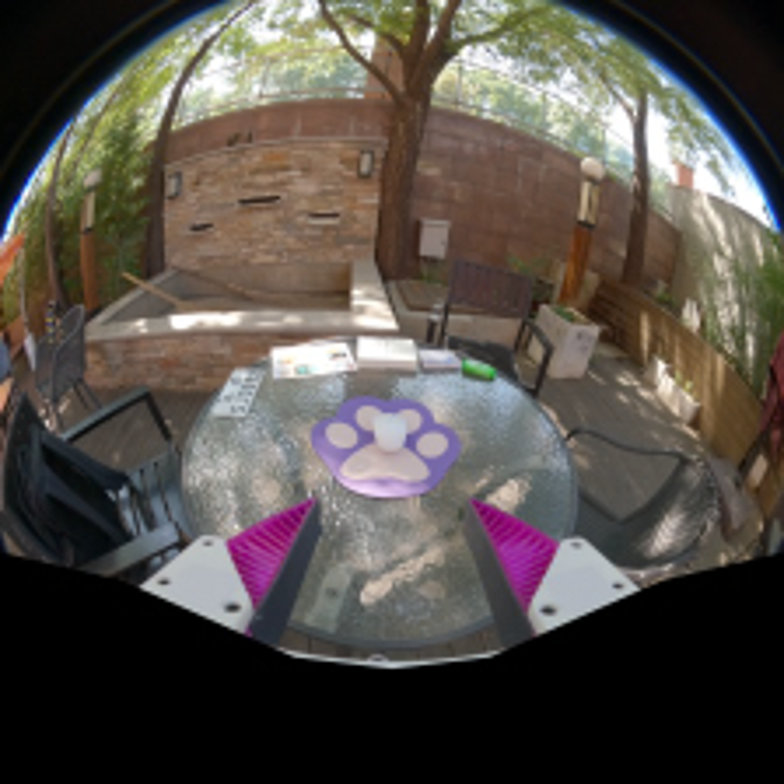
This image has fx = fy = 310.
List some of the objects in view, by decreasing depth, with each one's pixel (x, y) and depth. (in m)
1. grey electrical box: [432, 232]; 3.115 m
2. white box: [572, 351]; 2.268 m
3. lamp post: [593, 169]; 1.757 m
4. black patio chair: [502, 292]; 1.584 m
5. green object: [470, 369]; 0.798 m
6. purple paw-shaped mat: [341, 442]; 0.553 m
7. white cup: [390, 428]; 0.537 m

